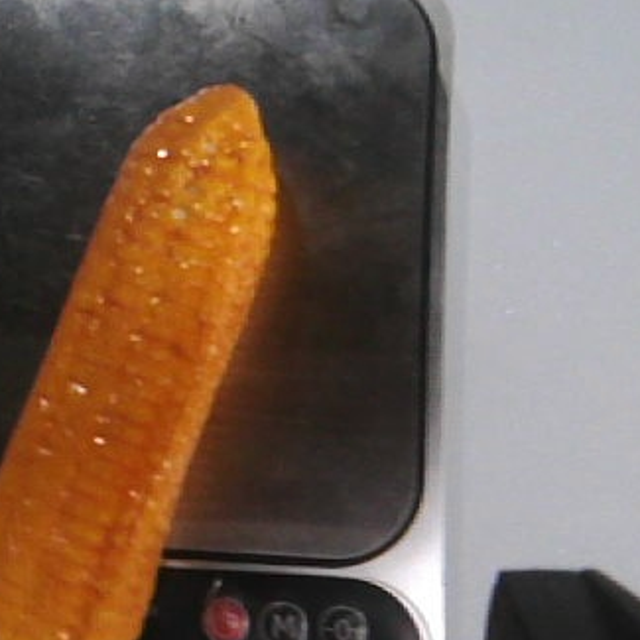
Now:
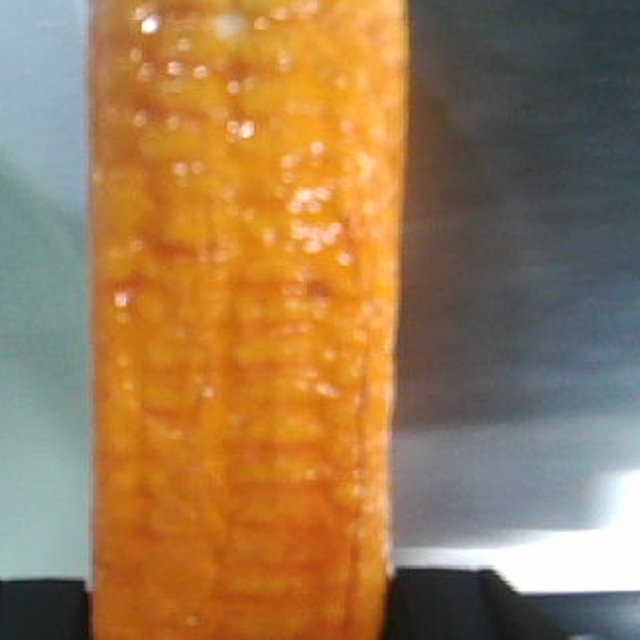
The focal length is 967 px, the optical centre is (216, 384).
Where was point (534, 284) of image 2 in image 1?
hidden
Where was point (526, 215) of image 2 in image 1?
hidden
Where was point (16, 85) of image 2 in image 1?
out of view
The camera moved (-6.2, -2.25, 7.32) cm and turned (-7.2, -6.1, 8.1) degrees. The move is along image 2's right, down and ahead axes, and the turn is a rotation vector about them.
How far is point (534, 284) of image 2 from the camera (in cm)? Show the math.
Same point in image 1: hidden, so can't triangulate
Depth ~ 16.1 cm
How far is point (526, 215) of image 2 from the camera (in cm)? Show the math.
Same point in image 1: hidden, so can't triangulate
Depth ~ 16.0 cm
